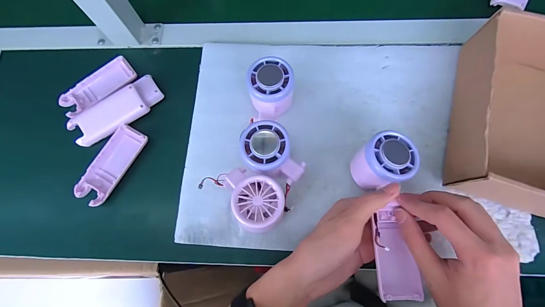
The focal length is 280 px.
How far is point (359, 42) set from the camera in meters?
0.391

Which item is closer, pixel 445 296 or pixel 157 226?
pixel 445 296

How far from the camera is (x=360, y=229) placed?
0.258m

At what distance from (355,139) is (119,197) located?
317mm

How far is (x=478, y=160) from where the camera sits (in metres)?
0.272

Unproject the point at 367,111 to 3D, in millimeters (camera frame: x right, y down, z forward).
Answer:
(123, -55, 358)

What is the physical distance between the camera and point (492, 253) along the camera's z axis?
219 millimetres

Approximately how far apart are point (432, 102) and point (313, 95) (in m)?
0.153

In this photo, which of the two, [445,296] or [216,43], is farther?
[216,43]

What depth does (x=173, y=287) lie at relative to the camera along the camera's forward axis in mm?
408

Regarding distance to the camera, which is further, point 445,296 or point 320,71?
point 320,71

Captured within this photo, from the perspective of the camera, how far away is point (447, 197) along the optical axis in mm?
265

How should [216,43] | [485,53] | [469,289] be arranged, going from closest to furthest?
[469,289]
[485,53]
[216,43]

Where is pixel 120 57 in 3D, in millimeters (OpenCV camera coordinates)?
(-216, -137, 394)

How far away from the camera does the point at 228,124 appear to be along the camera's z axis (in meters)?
0.367

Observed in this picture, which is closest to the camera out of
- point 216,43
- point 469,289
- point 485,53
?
point 469,289

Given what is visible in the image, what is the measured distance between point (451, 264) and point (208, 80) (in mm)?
344

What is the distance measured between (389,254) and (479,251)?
3.08 inches

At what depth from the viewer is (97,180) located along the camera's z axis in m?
0.353

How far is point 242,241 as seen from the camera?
0.321 meters

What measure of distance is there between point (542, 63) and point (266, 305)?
44.8 cm

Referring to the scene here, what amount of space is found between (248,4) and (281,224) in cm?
74.5

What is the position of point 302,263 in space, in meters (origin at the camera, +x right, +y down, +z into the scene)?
(0.029, 0.107, 0.268)
